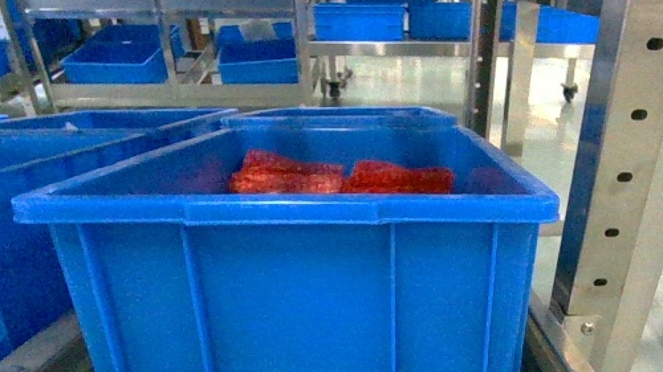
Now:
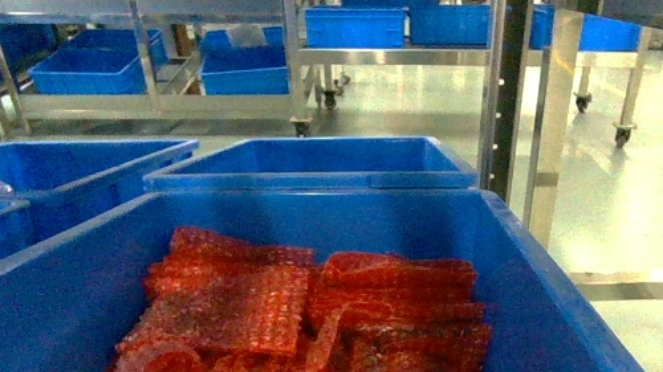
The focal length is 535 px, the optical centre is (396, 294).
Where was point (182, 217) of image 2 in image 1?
[249, 145]
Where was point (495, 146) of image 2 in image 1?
[475, 108]
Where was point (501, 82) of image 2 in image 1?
[479, 58]
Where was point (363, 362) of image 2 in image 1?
hidden
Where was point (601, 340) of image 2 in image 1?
[507, 162]
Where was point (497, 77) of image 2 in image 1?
[476, 54]
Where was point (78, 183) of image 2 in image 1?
[169, 125]
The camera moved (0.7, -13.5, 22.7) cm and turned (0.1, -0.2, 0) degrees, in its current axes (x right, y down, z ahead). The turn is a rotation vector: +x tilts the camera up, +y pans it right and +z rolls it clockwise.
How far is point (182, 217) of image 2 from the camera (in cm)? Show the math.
Match in image 1: (249, 145)
Lens distortion: small
Without the rotation = (249, 145) rotated by (-0.1, 0.2, 0) degrees = (251, 146)
Shift in y = 146 − 217 = -71 px
Pixels from centre = 146 − 294 = -148 px
Depth = (focal length × move down − pixels from centre × move ahead) ÷ shift = (535 × (-13.5) − (-148) × 22.7) ÷ (-71) = (-7222.5 − (-3359.6)) ÷ (-71) = -3862.9 ÷ (-71) = 54.4 cm
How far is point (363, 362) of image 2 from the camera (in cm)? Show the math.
Match in image 1: hidden, so can't triangulate
Depth ≈ 40.1 cm
